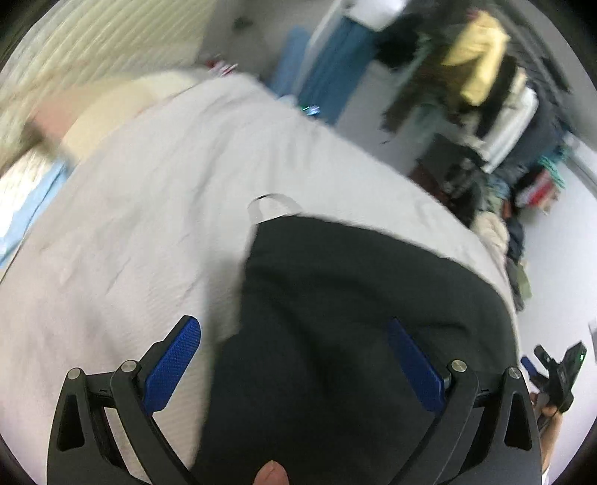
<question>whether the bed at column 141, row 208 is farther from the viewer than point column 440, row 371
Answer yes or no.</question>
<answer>Yes</answer>
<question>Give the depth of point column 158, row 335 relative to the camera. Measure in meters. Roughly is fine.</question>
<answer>It's roughly 0.19m from the lens.</answer>
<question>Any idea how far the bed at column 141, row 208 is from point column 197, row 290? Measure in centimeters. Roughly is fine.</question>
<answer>It's about 14cm.</answer>
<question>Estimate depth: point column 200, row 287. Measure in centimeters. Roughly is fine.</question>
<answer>Approximately 24cm.</answer>
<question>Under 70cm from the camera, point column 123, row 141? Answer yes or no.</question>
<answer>Yes</answer>
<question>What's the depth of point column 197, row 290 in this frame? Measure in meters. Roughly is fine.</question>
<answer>I'd say 0.23m.</answer>
